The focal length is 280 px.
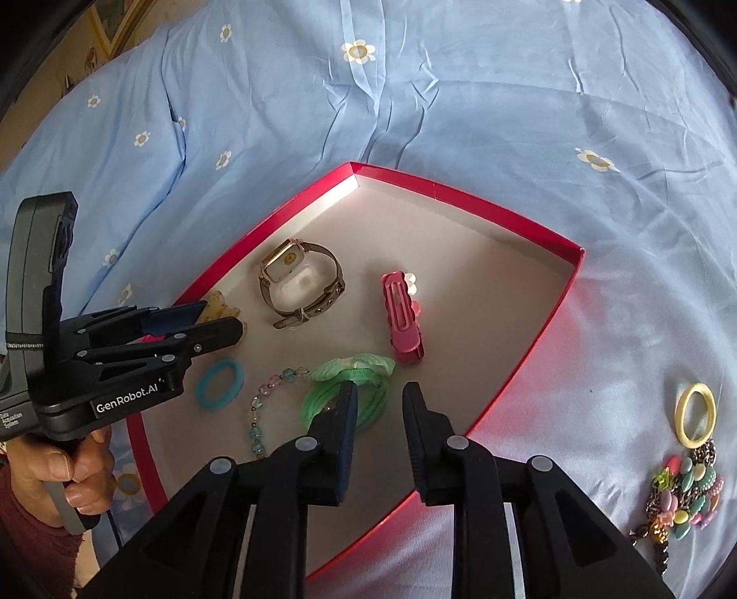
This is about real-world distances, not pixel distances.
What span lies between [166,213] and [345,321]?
20.73 inches

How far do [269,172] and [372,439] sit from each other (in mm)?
380

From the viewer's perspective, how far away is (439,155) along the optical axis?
0.228 m

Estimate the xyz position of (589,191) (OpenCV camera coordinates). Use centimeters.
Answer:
(17.0, -9.8, 16.1)

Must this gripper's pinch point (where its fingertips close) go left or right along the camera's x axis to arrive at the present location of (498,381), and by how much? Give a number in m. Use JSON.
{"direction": "right", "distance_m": 0.059}

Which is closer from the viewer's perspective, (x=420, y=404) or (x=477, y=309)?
(x=420, y=404)

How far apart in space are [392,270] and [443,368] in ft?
0.244

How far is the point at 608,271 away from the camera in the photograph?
0.129 m

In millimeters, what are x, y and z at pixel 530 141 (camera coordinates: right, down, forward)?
(154, -172, 210)

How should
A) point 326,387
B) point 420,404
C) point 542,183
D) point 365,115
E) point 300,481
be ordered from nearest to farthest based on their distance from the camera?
point 300,481 → point 420,404 → point 326,387 → point 542,183 → point 365,115

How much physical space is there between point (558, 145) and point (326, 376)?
291 mm

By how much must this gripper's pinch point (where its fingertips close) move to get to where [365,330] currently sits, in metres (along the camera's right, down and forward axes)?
(-0.007, -0.028, 0.034)

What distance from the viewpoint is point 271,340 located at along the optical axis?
0.580 feet

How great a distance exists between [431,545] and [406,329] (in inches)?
4.21

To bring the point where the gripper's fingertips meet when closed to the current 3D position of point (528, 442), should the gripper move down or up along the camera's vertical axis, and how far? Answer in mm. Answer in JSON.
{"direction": "down", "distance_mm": 22}

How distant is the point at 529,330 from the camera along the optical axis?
13.4cm

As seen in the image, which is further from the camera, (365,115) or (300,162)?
(300,162)

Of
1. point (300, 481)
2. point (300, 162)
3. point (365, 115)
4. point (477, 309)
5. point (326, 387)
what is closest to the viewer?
point (300, 481)

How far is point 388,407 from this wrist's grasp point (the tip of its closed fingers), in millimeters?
12

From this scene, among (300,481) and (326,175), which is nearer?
(300,481)

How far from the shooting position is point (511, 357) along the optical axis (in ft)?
0.428

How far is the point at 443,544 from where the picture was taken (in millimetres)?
91

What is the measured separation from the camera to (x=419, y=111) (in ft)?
0.935

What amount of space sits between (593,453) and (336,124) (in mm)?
432

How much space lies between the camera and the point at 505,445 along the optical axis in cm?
11.0

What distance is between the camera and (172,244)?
33.1 centimetres

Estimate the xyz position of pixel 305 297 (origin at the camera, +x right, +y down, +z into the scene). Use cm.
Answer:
(-4.7, -1.3, 18.9)
